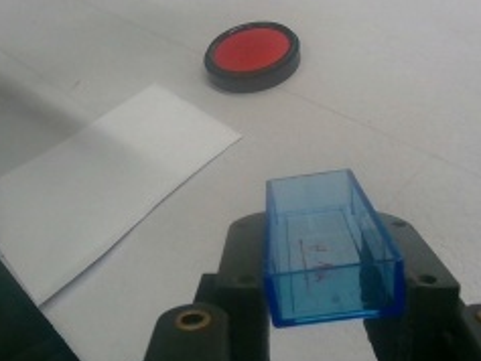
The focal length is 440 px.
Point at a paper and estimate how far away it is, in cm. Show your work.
Location: (67, 203)
Endpoints: (2, 255), (189, 105)
Size in the image = sqrt((189 - 2)^2 + (255 - 105)^2) = 240 px
True size: about 14.8 cm
Depth = focal length * true size / size in the image = 440 * 14.8 / 240 = 27.1 cm
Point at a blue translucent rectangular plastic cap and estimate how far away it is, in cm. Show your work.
Location: (333, 268)
Endpoints: (267, 252), (393, 240)
Size in the image = sqrt((393 - 267)^2 + (252 - 240)^2) = 127 px
True size: about 2.4 cm
Depth = focal length * true size / size in the image = 440 * 2.4 / 127 = 8.3 cm
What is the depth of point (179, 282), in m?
0.220
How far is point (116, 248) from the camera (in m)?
0.239
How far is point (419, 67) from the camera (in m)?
0.290
